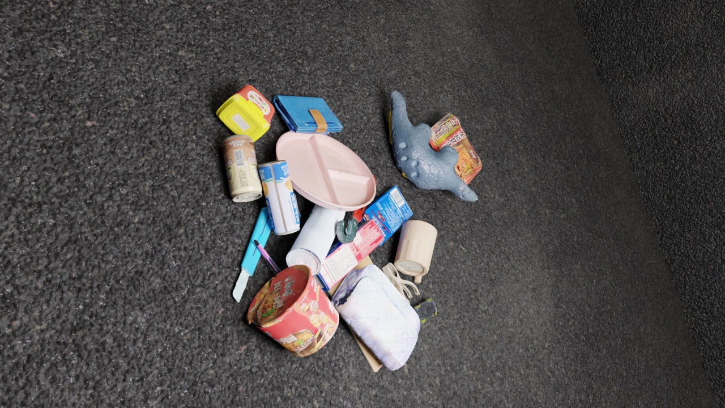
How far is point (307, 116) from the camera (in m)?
1.108
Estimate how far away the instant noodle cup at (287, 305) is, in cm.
91.2
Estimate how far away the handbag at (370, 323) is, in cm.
105.8
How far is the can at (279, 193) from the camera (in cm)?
97.1
